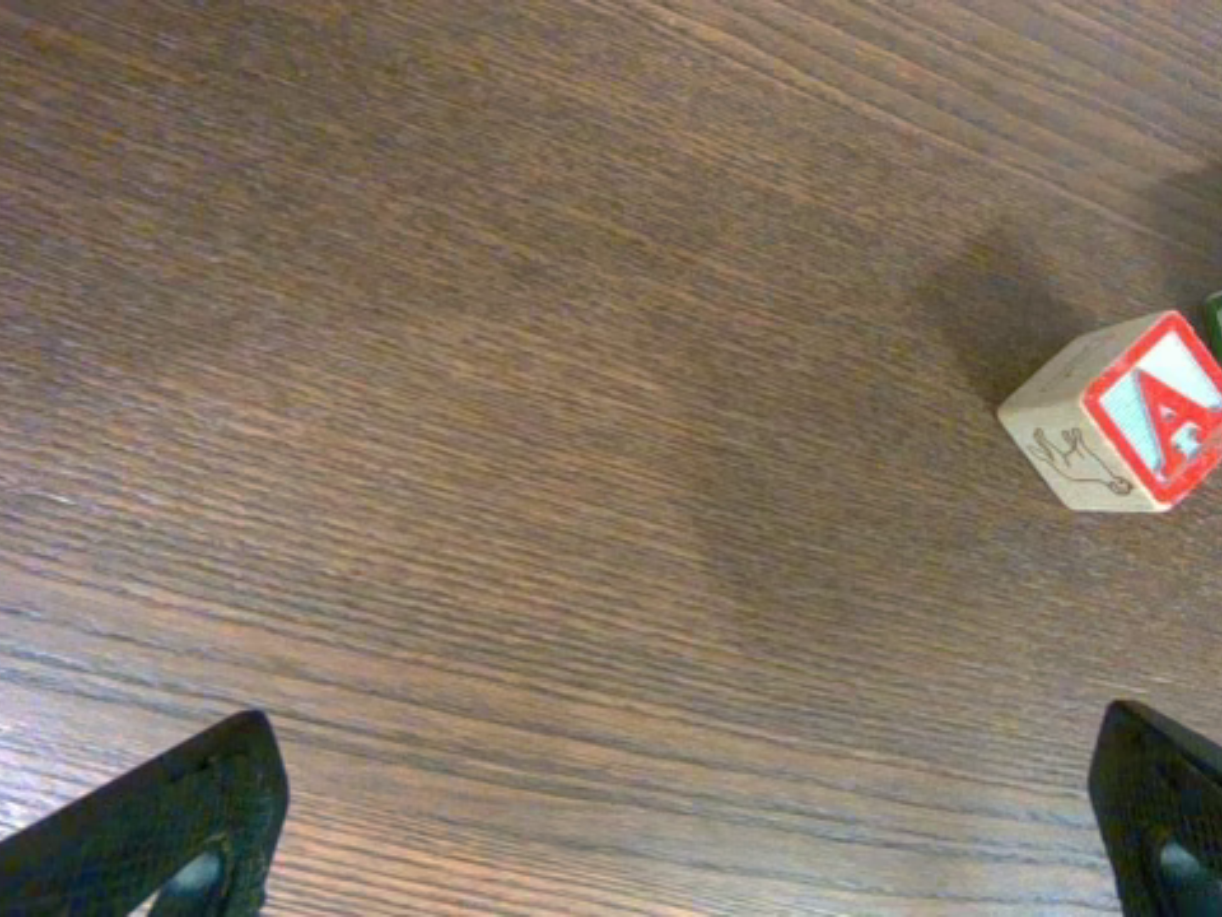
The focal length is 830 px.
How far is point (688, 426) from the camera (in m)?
0.176
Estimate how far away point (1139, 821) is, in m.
0.085
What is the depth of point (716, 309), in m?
0.179
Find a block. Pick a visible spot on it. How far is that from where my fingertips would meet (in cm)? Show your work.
Where the fingertips would meet: pixel (686, 753), depth ≈ 9.5 cm
Block: pixel (1126, 419), depth ≈ 16.1 cm
Forward = object depth - fingertip depth = 16.1 - 9.5 = 6.6 cm
Right of the fingertips ≈ 8.5 cm
Down from the fingertips ≈ -4.2 cm
Straight-line distance = √(forward² + right² + down²) = √(6.6² + 8.5² + (-4.2)²) = 11.6 cm
